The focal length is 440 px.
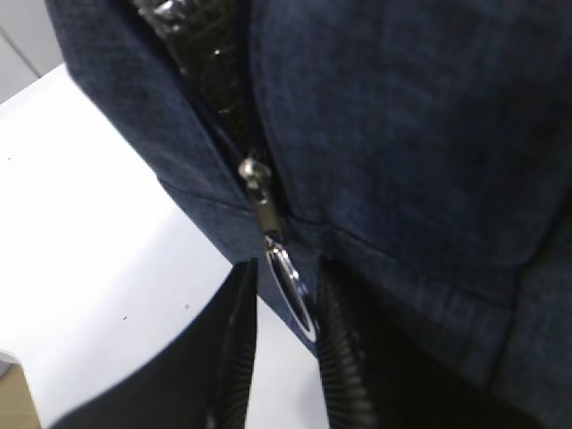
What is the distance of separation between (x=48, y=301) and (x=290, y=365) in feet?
0.571

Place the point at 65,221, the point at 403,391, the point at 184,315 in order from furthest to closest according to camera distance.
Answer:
the point at 65,221
the point at 184,315
the point at 403,391

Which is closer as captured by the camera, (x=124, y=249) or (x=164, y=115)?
(x=164, y=115)

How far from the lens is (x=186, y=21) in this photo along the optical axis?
78 mm

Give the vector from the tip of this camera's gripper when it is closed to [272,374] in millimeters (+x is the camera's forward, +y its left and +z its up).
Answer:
(67, 6, -50)

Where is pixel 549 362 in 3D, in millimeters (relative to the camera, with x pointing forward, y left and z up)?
(84, -49, -31)

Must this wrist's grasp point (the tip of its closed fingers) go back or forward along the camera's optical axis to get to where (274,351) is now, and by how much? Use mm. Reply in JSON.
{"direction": "forward", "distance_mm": 73}

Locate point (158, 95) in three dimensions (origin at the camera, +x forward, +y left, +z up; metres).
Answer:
(0.091, 0.027, 0.021)

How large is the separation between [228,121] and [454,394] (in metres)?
0.063

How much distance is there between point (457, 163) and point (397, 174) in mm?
10

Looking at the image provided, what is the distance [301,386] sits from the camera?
0.589 ft

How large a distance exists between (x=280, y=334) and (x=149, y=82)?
14.1 centimetres

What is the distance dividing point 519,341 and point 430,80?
5.9 centimetres

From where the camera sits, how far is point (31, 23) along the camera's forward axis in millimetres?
1073

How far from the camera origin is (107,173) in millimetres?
361

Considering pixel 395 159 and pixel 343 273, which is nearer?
pixel 395 159

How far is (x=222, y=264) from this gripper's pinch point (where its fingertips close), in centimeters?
12.5

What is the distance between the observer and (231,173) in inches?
4.02

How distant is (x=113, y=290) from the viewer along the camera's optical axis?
26.1cm

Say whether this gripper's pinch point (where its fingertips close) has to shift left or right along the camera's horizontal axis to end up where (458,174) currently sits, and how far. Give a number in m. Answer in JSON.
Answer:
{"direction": "right", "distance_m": 0.025}

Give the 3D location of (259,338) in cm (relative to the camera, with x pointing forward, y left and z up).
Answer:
(20.1, 1.3, -6.4)

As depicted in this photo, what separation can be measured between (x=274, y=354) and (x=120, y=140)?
0.272 meters

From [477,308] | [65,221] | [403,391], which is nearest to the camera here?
[403,391]

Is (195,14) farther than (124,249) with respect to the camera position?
No

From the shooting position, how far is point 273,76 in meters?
0.065

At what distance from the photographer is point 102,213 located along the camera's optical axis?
32.4cm

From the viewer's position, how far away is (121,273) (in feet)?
0.880
